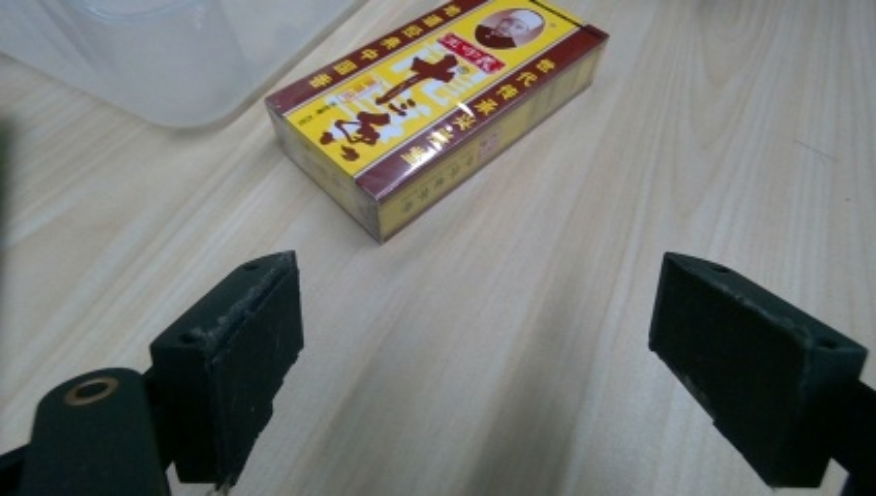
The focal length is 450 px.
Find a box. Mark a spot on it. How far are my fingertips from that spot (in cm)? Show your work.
Where the fingertips would meet: at (478, 273), depth ≈ 11.2 cm
Box: at (403, 116), depth ≈ 14.6 cm
Ahead = object depth − fingertip depth = 14.6 − 11.2 = 3.4 cm
Right of the fingertips ≈ -2.1 cm
Down from the fingertips ≈ -4.9 cm
Total distance = √(ahead² + right² + down²) = √(3.4² + (-2.1)² + (-4.9)²) = 6.3 cm
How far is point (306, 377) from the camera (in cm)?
12.3
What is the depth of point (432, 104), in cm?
15.0
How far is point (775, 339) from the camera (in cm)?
6.5
